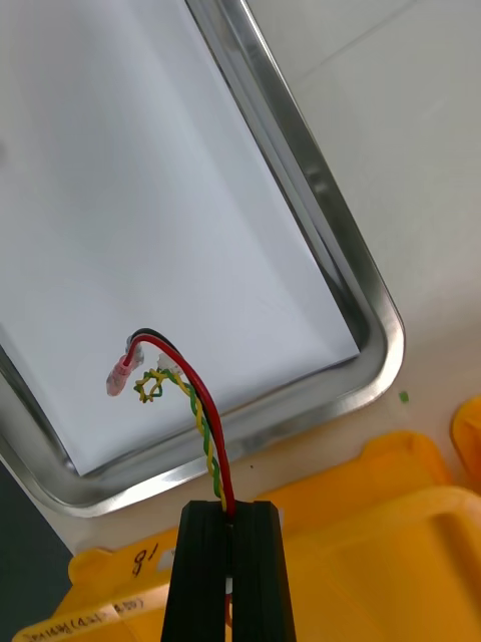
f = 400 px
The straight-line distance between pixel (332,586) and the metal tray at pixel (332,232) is 10 inches.
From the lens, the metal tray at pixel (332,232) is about 8 inches away.
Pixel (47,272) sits 10 inches from the camera.
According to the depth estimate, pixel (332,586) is 11 inches from the camera.
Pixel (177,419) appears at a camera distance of 10 inches.
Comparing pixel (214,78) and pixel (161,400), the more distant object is pixel (161,400).
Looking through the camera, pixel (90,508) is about 10 inches away.
